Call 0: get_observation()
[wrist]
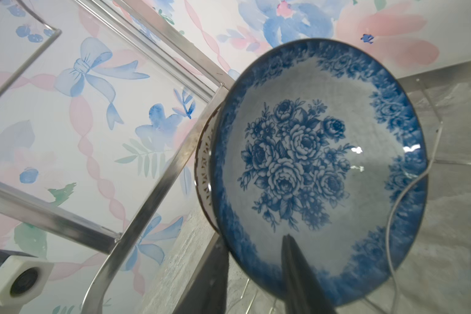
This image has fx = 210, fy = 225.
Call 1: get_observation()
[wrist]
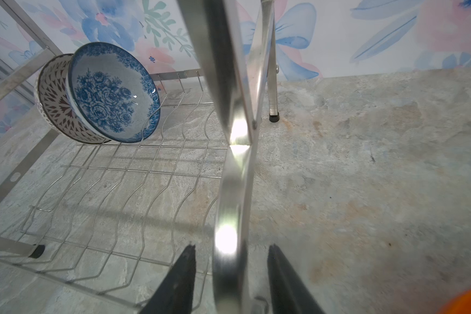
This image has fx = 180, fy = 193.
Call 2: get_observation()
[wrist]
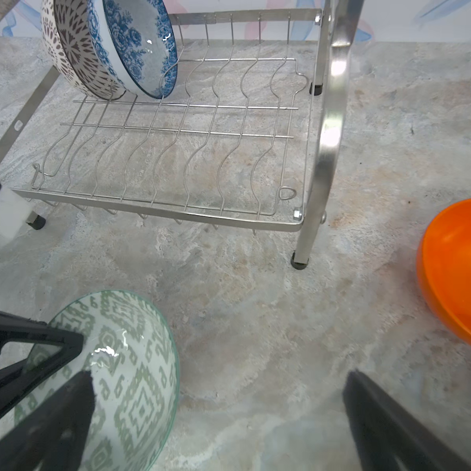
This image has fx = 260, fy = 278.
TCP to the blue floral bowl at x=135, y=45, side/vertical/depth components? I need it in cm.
Travel 11.0 cm left, 13.9 cm up and 32.5 cm forward.
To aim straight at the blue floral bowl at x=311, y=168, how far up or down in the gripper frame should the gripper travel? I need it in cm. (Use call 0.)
Should be 1.1 cm up.
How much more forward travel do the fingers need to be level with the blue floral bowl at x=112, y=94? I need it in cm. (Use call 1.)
Roughly 19.8 cm ahead of the tips.
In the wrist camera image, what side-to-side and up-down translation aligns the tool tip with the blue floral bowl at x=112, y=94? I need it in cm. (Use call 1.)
Shift it 17.2 cm left and 4.3 cm up.
